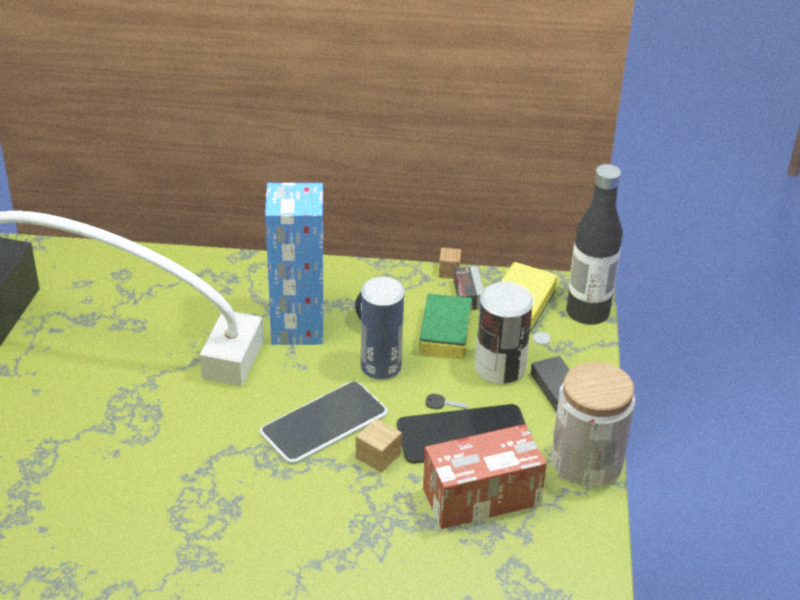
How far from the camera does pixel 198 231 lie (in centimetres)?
242.6

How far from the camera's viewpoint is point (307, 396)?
5.919 feet

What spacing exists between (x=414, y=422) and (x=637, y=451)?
1.265 metres

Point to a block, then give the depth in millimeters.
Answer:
[378,445], 1688 millimeters

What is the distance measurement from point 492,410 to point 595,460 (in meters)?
0.170

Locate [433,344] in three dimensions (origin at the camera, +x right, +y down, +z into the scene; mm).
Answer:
(43, 58, 1851)

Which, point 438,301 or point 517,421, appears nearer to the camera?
point 517,421

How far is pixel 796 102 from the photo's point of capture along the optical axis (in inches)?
155.80

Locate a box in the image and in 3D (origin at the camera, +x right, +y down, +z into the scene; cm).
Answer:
[483, 476], at (9.4, 19.9, 161.1)

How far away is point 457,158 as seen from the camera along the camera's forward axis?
229.0 cm

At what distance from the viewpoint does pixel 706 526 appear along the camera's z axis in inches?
109.38

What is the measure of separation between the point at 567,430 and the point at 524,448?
5.5 centimetres

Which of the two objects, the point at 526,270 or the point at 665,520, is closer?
the point at 526,270

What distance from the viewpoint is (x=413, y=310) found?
1.936m

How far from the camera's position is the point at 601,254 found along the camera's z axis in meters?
1.844

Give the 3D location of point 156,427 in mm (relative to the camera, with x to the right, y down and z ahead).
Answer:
(-299, 157, 1756)

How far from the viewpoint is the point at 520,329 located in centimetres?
177.0

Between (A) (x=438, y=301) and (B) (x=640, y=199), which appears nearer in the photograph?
(A) (x=438, y=301)

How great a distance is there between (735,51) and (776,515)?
179.0cm
